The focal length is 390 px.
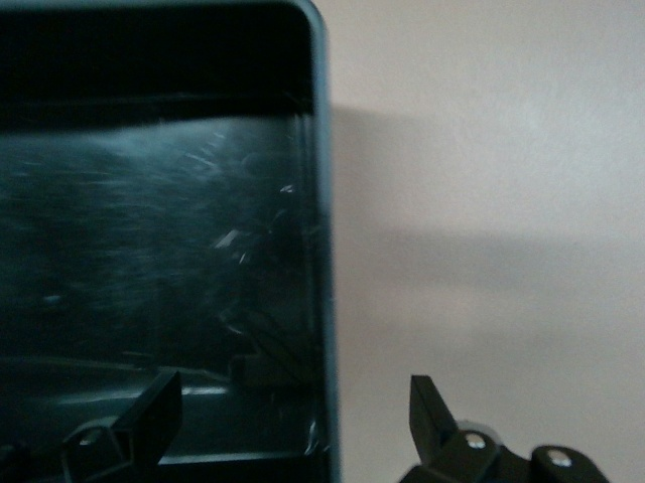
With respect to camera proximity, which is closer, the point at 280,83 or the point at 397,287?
the point at 280,83

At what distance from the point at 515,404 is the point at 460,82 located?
0.657 feet

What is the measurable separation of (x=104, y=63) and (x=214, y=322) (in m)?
0.143

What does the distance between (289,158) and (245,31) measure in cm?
8.0

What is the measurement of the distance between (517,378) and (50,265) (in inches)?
11.36

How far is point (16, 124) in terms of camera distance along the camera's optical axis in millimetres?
207

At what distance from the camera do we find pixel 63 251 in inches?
8.66

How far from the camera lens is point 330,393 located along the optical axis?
0.165 meters

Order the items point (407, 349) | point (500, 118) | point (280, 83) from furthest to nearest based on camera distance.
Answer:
point (407, 349) > point (500, 118) > point (280, 83)

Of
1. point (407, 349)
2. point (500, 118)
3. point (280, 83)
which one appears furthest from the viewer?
point (407, 349)

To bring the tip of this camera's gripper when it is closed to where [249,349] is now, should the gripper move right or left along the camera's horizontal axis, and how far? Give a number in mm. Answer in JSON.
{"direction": "left", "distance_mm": 34}

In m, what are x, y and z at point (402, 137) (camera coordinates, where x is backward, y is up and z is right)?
(-0.216, 0.059, 0.043)

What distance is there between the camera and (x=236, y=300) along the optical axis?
0.748 ft

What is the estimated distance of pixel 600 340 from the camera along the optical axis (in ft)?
0.791

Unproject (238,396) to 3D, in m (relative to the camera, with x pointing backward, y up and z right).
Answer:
(-0.238, -0.094, -0.053)

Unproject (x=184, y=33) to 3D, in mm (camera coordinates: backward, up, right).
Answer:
(-143, 78, -52)

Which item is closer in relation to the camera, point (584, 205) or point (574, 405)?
point (584, 205)

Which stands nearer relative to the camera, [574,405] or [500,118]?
[500,118]

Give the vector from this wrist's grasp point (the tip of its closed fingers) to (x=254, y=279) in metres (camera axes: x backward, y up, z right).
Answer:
(-0.062, 0.039, -0.030)

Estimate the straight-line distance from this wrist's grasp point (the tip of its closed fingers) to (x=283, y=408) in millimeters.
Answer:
88

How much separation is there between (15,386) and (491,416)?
0.294 m

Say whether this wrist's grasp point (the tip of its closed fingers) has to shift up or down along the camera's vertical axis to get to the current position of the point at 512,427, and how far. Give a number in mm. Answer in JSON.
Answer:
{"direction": "down", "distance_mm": 59}

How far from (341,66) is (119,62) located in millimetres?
108

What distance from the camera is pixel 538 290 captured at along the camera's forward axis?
0.768 ft

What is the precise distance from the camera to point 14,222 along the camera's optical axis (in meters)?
0.217

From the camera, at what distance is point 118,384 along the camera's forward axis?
234 millimetres

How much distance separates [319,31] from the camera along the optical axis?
120mm
